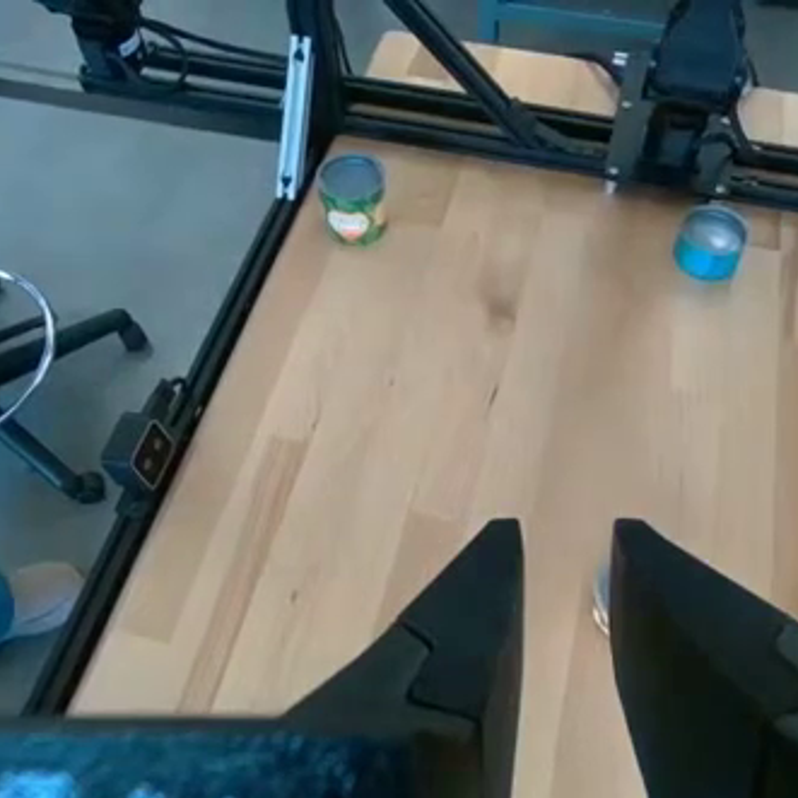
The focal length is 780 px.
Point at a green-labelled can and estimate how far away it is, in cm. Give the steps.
Location: (350, 177)
Endpoints: (351, 155), (351, 244)
Span in pixels = 244 - 155 = 89 px
Physical span ≈ 8.2 cm
Depth = focal length × physical span / span in pixels = 780 × 8.2 / 89 = 71.9 cm
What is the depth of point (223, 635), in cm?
56.1
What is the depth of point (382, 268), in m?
0.74
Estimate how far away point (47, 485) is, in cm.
146.3
